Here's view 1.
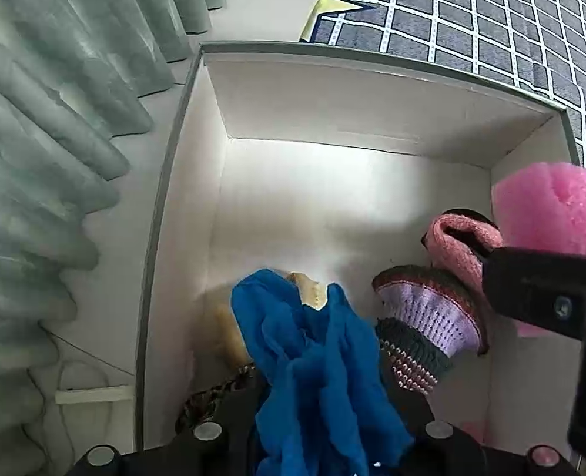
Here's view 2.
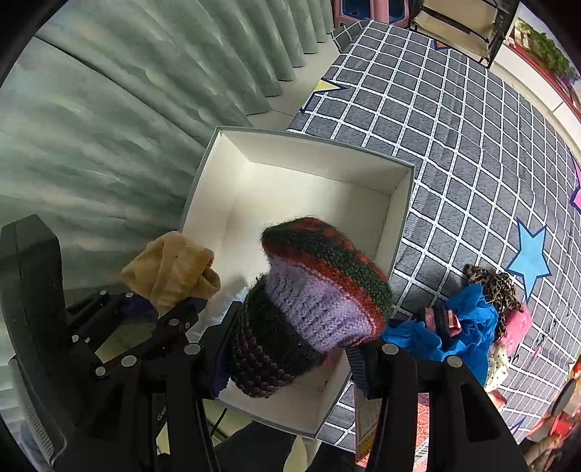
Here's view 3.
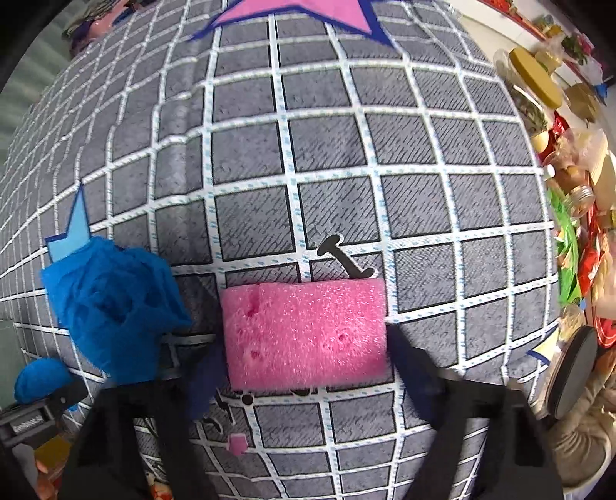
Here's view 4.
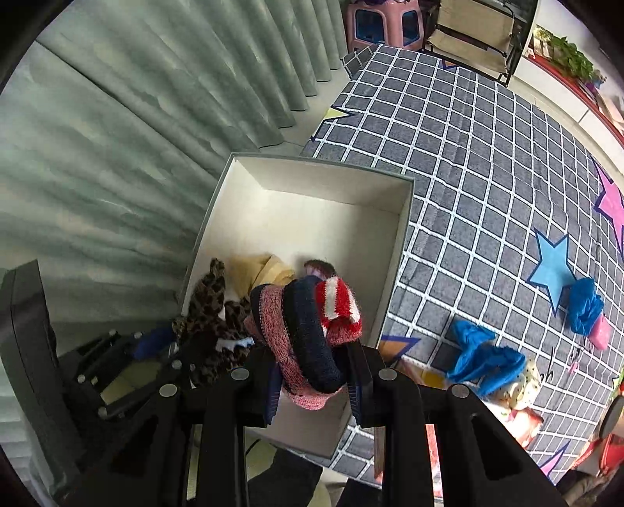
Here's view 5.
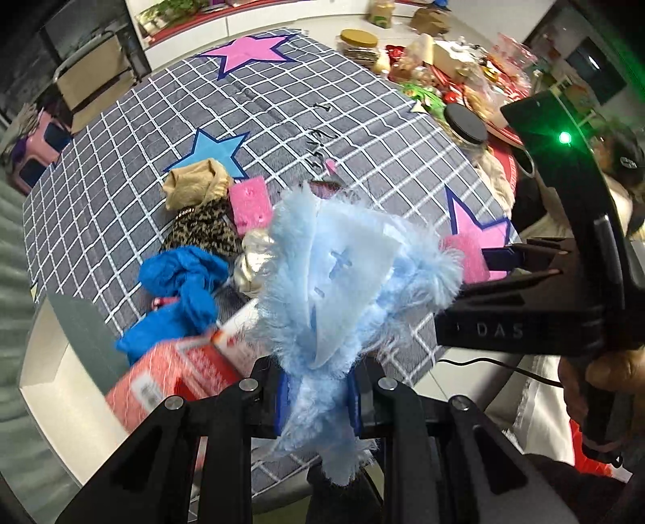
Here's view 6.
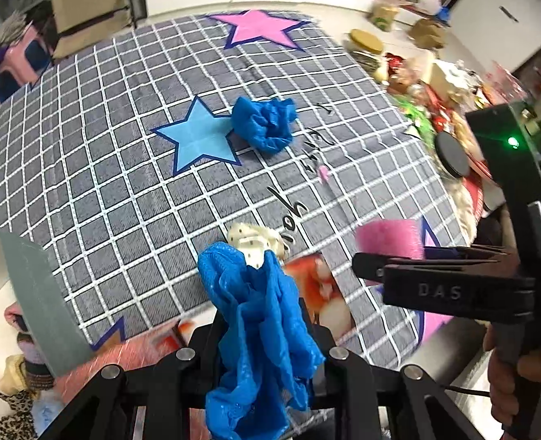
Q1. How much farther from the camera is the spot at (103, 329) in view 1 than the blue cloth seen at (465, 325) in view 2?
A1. 570 mm.

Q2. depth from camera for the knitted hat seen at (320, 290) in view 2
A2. Around 68 mm.

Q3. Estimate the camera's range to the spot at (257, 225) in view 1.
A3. Around 232 mm.

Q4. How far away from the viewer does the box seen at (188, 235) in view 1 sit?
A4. Around 179 mm.

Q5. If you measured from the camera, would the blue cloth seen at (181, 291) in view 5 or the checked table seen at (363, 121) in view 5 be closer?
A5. The blue cloth.

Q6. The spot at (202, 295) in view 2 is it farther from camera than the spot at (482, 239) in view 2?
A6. No.

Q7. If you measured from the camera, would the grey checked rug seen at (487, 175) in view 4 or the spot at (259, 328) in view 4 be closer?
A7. The spot at (259, 328) in view 4.

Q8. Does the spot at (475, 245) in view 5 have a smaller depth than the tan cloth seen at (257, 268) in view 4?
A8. Yes.

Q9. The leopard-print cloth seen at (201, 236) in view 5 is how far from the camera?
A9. Around 258 mm.

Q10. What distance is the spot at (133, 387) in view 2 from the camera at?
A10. Around 49 mm.

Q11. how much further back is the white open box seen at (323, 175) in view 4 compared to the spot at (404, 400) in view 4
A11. Around 187 mm.

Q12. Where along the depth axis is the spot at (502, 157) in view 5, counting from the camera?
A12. Around 627 mm.

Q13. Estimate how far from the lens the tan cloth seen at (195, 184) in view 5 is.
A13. Around 243 mm.

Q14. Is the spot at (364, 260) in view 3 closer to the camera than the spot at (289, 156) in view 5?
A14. Yes.

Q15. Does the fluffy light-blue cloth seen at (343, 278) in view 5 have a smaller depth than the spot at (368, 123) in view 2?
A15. Yes.

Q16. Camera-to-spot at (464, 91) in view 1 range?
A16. Around 165 mm.

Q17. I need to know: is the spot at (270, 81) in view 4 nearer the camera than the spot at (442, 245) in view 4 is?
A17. No.

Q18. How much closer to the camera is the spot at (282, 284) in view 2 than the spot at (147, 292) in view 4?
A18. 665 mm.

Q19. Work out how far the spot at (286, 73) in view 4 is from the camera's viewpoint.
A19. Around 740 mm.

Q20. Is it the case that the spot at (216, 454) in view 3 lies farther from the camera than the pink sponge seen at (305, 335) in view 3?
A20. Yes.

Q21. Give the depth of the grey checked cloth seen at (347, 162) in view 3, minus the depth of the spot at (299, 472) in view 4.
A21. -244 mm.

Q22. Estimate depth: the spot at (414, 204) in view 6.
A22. Around 364 mm.

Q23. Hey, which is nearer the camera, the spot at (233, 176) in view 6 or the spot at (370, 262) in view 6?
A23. The spot at (370, 262) in view 6.

